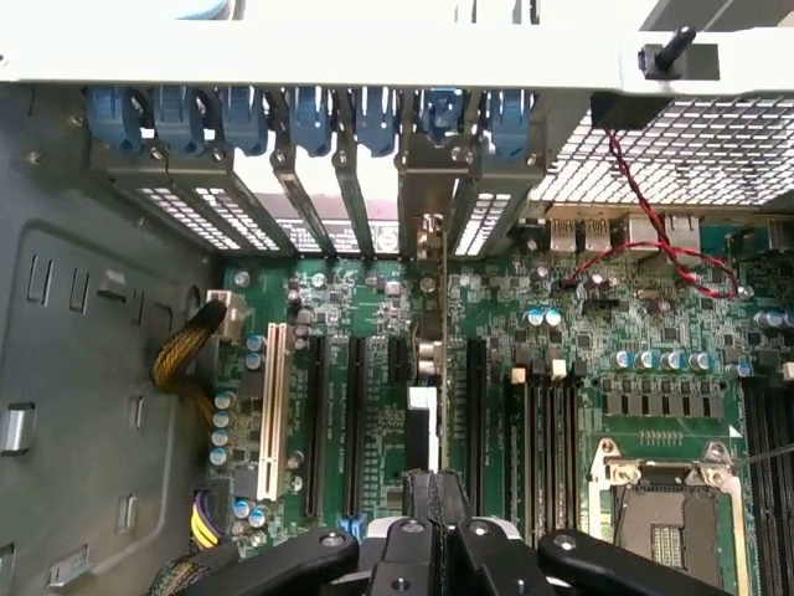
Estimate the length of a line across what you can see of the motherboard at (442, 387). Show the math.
True span ≈ 28.5 cm
Opposite edges: (217, 369), (765, 414)
Span in the image = √((765 − 217)² + (414 − 369)²) = 550 px
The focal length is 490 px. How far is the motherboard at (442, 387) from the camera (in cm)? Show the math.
Depth = focal length × true span ÷ span in the image = 490 × 28.5 ÷ 550 = 25.4 cm
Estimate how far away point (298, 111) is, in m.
0.145
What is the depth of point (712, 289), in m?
0.261
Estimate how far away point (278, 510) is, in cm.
24.5
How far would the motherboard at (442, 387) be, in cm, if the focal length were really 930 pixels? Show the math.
Depth = focal length × true span ÷ span in the image = 930 × 28.5 ÷ 550 = 48.2 cm
